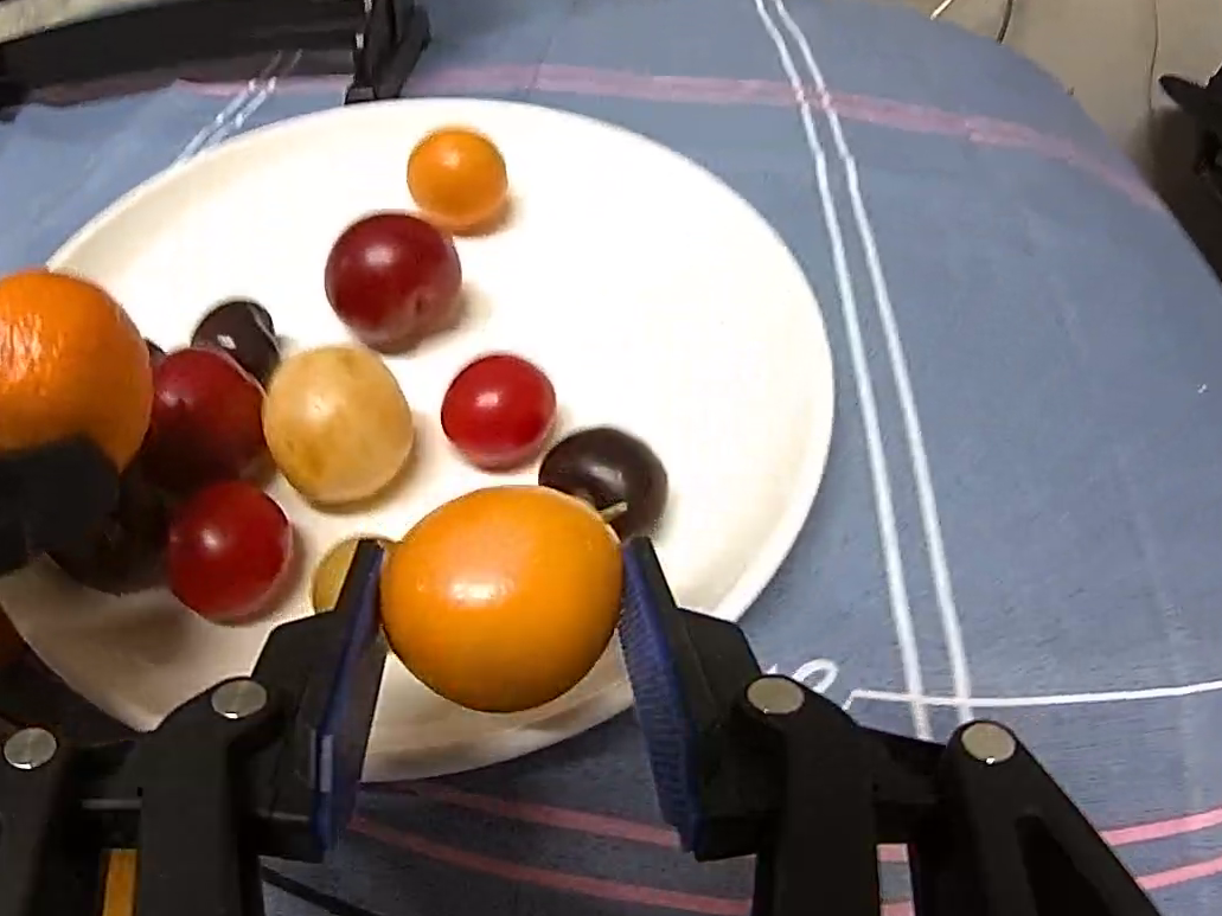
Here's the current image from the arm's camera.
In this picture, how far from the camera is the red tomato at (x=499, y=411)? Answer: 18 cm
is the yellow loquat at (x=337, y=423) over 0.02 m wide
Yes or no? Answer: Yes
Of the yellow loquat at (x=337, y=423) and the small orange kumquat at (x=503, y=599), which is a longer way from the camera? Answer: The yellow loquat
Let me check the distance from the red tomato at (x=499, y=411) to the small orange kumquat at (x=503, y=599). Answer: 9 cm
